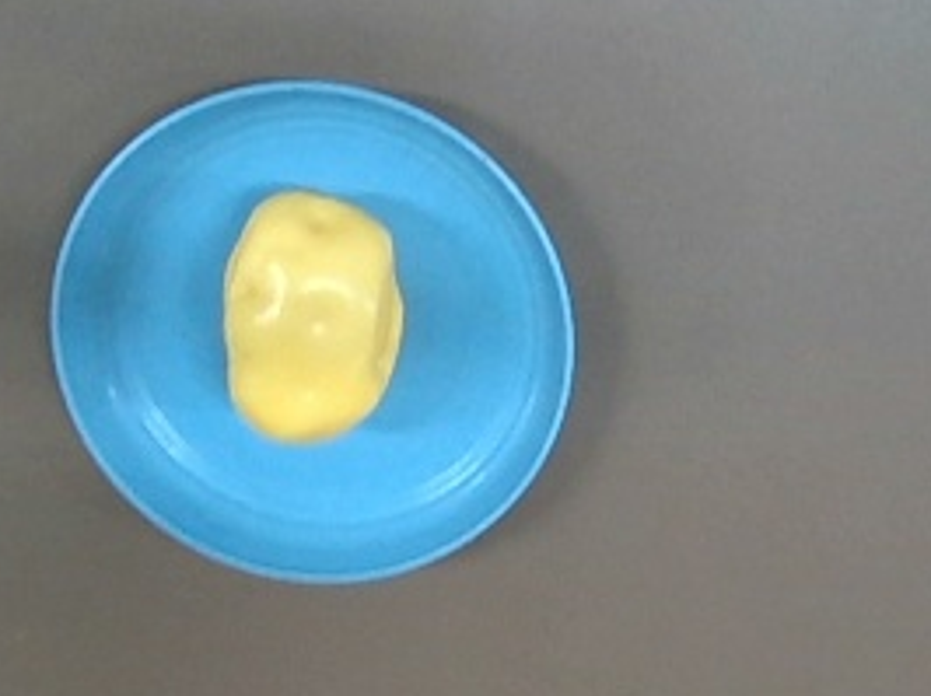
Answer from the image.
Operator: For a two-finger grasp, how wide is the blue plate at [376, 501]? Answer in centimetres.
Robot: 19.8 cm.
